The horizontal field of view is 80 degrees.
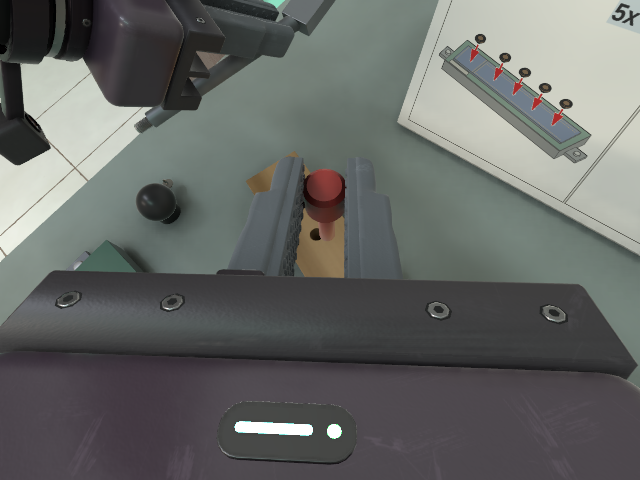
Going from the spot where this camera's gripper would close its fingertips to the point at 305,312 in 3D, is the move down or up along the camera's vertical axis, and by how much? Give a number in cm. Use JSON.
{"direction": "down", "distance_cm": 3.9}

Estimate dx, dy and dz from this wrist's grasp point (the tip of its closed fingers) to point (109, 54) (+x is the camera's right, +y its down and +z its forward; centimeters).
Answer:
(-9.3, -5.4, 0.4)

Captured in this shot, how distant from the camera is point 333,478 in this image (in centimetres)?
4.8

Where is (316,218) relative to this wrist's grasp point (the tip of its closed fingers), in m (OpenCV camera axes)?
(-0.004, 0.017, -0.001)

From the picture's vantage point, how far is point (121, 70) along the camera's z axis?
6.63 inches

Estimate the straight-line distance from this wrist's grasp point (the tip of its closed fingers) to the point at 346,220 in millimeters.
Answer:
45

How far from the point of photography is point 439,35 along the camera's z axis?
27.7 centimetres

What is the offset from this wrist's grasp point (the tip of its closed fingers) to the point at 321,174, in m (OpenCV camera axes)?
(-0.002, 0.000, -0.008)

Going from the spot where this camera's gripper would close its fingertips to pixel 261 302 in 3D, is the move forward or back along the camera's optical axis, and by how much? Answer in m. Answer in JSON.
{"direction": "back", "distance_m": 0.088}

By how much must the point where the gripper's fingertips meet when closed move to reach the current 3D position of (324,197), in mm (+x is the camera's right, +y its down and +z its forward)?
(-1, 9, -12)

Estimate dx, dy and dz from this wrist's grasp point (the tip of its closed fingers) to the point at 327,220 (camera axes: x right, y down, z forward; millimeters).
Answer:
(1, 18, -1)

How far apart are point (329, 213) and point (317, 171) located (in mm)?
18

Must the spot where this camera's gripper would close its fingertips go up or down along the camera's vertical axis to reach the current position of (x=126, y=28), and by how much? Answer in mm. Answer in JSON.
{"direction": "up", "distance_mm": 60}

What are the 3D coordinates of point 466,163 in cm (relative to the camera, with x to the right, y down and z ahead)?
(11.8, -6.2, 31.0)

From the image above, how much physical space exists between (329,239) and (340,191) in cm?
4.8

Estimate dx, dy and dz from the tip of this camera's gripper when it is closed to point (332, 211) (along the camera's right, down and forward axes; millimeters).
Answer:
(3, 14, -7)

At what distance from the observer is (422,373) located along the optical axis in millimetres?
60

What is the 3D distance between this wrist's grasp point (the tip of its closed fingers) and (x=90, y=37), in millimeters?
126

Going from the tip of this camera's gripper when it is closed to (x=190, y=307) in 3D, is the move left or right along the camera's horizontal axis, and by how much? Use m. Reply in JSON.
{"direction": "left", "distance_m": 0.027}
